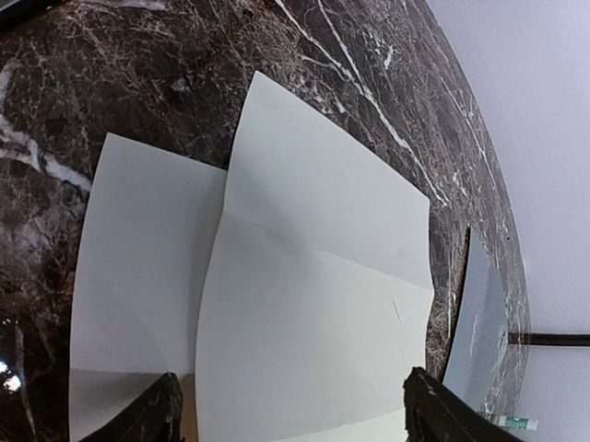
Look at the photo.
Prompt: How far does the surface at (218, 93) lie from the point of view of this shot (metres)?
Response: Depth: 0.134 metres.

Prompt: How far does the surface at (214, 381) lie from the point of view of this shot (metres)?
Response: Depth: 0.118 metres.

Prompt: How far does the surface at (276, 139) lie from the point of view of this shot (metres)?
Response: Depth: 0.153 metres.

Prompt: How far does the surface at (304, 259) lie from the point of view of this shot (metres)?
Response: Depth: 0.157 metres.

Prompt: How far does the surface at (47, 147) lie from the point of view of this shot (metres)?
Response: Depth: 0.087 metres.

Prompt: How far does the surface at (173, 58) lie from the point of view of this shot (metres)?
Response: Depth: 0.121 metres.

